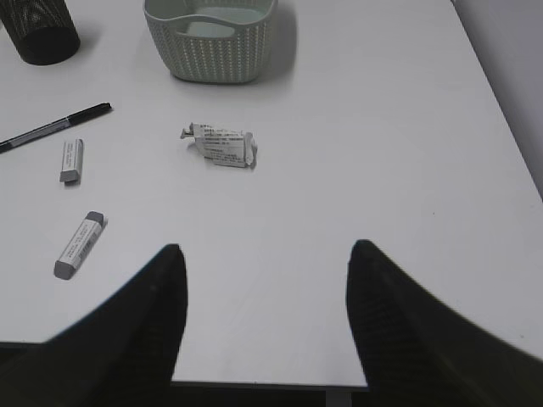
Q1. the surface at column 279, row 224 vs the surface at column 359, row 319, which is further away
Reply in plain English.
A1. I think the surface at column 279, row 224.

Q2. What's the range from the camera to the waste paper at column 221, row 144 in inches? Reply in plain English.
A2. Close to 16.8 inches.

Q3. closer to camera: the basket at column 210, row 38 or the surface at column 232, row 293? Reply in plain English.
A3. The surface at column 232, row 293 is nearer.

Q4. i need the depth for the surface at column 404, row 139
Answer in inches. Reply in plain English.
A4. 18.7 inches from the camera.

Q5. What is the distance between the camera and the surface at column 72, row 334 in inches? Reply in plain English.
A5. It's about 3.0 inches away.

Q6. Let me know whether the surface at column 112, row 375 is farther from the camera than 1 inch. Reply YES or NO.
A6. YES

